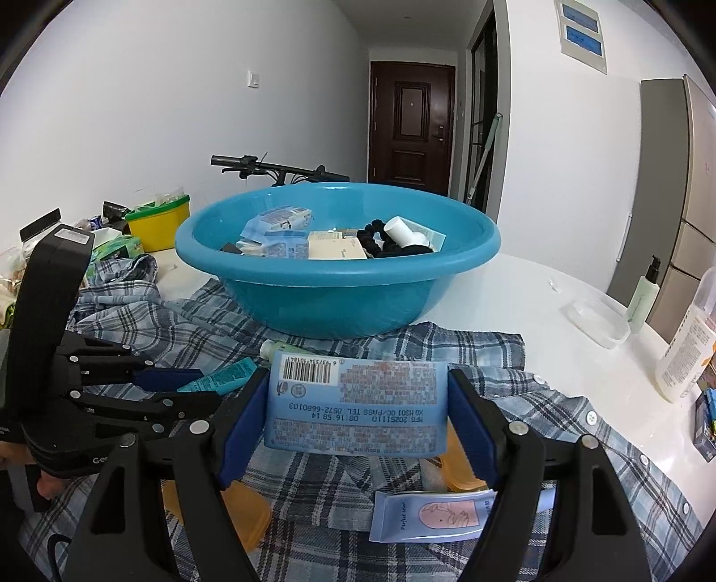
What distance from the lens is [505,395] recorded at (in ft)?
0.610

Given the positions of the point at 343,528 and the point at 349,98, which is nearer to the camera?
the point at 343,528

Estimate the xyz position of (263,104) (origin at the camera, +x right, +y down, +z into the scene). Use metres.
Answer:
(-0.490, -1.029, 1.129)

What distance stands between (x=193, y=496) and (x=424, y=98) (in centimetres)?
427.2

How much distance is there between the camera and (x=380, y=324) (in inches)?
8.85

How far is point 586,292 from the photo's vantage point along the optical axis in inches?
13.44

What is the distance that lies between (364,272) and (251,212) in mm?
284

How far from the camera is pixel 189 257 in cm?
17.2

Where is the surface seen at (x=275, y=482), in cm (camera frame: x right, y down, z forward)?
(-4.8, 10.8, 13.1)

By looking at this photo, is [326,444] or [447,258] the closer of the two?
[326,444]

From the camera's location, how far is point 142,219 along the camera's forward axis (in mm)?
395

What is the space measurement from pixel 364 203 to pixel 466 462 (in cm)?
39.1

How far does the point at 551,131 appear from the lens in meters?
0.956

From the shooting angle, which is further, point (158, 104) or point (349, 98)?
point (349, 98)

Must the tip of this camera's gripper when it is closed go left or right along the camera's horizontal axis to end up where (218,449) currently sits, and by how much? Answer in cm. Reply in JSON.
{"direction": "left", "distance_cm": 4.1}

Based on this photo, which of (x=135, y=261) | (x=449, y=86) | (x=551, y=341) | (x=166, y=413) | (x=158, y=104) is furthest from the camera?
(x=449, y=86)

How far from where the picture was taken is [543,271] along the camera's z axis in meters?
0.394

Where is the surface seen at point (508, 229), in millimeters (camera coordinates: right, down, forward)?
(839, -388, 1324)

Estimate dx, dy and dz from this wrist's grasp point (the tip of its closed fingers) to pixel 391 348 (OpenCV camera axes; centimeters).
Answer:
(2.9, 0.6, 10.4)

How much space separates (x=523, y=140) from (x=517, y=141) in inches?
1.49

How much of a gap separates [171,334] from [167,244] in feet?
1.065

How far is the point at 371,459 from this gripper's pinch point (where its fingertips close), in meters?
0.066

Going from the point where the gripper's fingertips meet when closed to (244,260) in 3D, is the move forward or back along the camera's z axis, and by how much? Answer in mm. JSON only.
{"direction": "forward", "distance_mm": 25}

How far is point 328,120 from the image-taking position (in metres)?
2.011

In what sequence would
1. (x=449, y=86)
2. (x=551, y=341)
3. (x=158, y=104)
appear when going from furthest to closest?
(x=449, y=86) > (x=158, y=104) > (x=551, y=341)

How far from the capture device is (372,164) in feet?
12.351

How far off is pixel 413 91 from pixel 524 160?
115.47 inches
